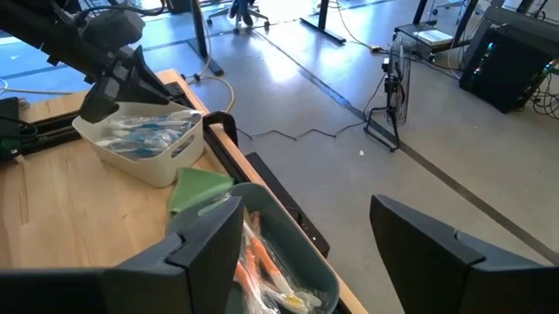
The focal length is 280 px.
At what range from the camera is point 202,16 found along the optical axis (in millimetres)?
2393

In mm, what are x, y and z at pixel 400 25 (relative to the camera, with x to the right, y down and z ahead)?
(1294, -1478, 3125)

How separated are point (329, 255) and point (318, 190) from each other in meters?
0.39

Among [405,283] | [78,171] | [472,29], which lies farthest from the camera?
[472,29]

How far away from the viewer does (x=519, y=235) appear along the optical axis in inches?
58.27

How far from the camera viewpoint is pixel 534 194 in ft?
5.55

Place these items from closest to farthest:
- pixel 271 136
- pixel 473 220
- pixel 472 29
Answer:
pixel 473 220 → pixel 271 136 → pixel 472 29

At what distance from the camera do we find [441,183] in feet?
5.56

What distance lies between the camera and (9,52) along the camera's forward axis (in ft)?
8.24

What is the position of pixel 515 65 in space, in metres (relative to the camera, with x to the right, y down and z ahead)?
(1.740, -0.696, 2.101)

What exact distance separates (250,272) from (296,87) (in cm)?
216.1

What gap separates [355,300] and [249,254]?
5.89 inches

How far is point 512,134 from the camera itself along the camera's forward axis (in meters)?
2.08

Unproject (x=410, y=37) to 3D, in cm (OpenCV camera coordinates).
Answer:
(129.7, -125.2, 289.5)

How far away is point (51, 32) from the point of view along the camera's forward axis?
0.33 meters

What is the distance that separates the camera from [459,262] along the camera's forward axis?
6.0 centimetres

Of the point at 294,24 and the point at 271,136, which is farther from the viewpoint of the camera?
the point at 294,24

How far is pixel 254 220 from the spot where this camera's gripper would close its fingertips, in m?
0.31

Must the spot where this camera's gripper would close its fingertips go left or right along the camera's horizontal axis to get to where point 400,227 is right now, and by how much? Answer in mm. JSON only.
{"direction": "right", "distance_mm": 24}

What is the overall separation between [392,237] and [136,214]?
0.46 metres

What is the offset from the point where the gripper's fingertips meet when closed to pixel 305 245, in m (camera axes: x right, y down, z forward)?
(0.015, 0.090, 0.240)

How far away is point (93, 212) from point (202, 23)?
2373mm

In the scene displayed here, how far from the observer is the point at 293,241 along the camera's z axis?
369 mm

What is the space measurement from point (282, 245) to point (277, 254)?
1.6 cm

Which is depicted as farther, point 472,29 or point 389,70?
point 472,29

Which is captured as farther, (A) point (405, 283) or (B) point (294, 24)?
(B) point (294, 24)

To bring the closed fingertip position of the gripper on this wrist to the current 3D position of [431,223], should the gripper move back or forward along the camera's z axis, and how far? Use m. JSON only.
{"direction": "back", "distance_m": 0.031}
